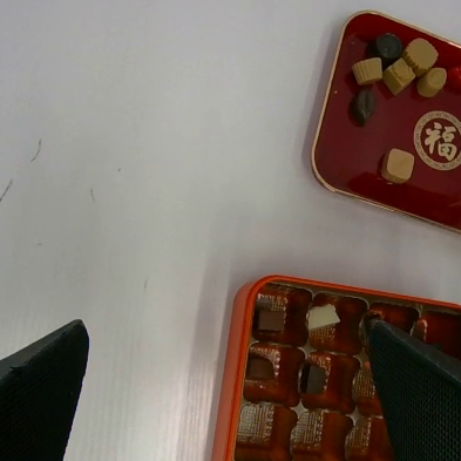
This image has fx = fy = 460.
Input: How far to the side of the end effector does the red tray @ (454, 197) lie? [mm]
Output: Right 198 mm
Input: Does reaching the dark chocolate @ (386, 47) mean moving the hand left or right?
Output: Right
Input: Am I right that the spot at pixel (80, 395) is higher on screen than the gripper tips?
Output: No
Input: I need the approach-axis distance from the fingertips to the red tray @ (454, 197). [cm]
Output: 23.3 cm
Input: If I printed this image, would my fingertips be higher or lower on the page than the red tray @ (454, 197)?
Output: Lower
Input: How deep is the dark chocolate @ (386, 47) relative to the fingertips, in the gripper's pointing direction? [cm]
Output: 32.1 cm
